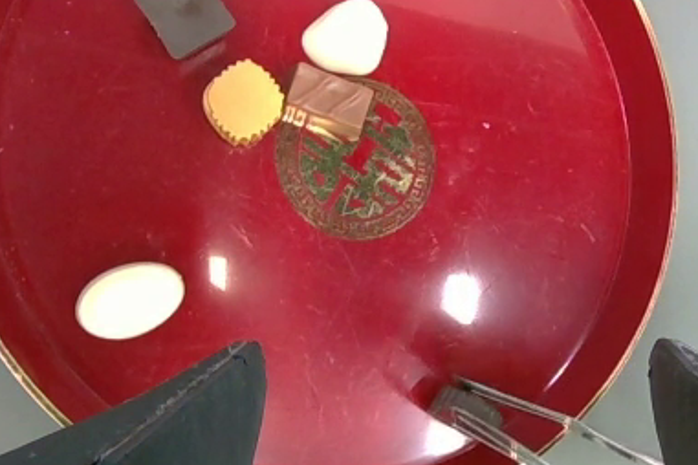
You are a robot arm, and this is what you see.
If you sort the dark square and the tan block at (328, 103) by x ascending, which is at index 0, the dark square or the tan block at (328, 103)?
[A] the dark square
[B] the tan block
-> [A] the dark square
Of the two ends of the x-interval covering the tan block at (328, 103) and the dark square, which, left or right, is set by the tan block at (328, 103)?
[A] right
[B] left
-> [A] right
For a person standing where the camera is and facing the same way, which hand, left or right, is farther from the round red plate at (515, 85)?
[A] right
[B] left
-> [B] left
